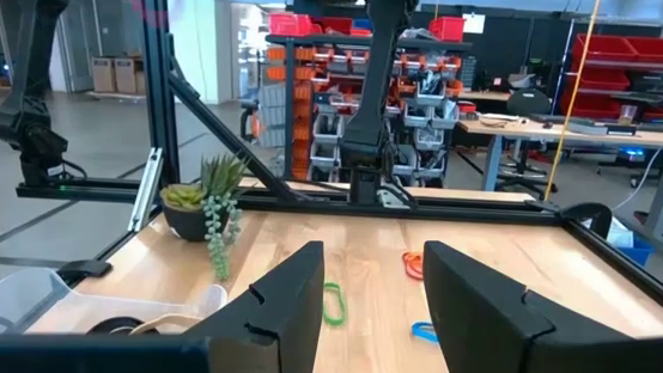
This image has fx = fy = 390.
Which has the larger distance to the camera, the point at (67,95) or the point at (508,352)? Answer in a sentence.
The farther one is the point at (67,95).
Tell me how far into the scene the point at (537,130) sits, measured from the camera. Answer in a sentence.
That's 2.13 m.
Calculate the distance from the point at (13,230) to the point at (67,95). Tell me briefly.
Close to 3.87 m.
